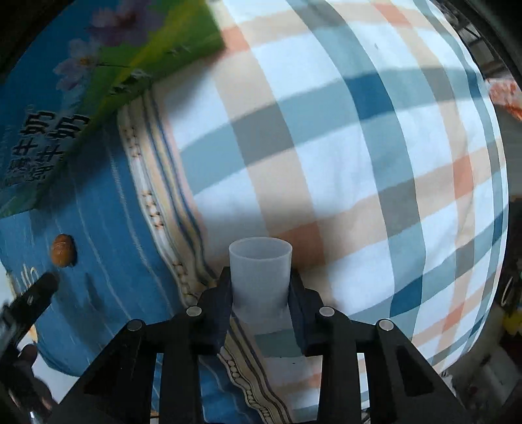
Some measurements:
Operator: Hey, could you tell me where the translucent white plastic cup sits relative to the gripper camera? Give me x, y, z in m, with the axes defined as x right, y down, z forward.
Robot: (0.000, 0.019, 0.093)
